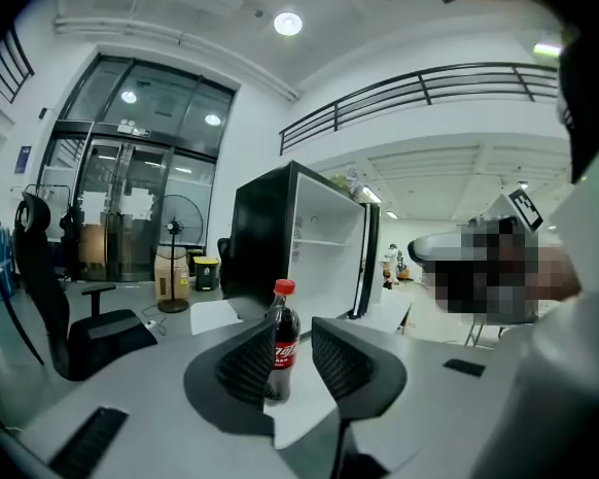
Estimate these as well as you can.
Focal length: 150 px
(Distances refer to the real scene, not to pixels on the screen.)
How much distance lies between point (324, 344) and point (250, 186), point to point? A rough figure will do.
Around 48 cm.
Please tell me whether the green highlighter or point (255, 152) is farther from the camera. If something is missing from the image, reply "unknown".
unknown
Where in the image can you see a bottle? If something is missing from the image, reply "unknown".
(281, 339)
